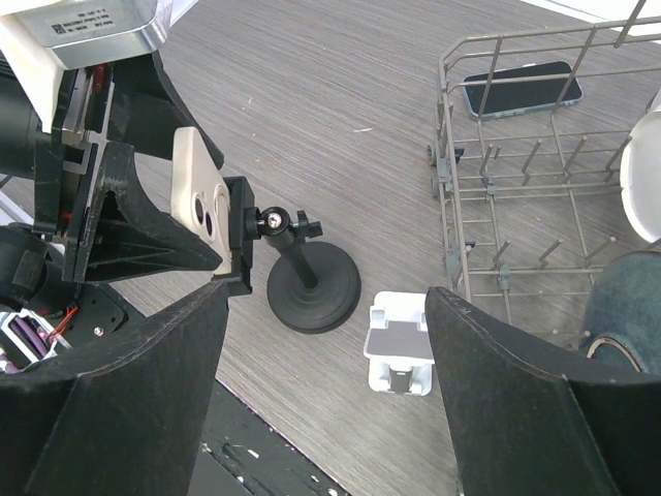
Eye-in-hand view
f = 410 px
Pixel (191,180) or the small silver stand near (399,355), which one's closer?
Should be pixel (191,180).

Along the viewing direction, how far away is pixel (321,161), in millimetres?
I'd estimate 555 millimetres.

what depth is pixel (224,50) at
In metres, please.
0.669 metres, roughly.

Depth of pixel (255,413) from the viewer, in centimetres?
44.2 centimetres.

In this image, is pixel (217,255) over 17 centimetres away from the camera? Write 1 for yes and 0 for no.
1

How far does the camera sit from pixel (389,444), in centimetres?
About 41.1 centimetres from the camera.

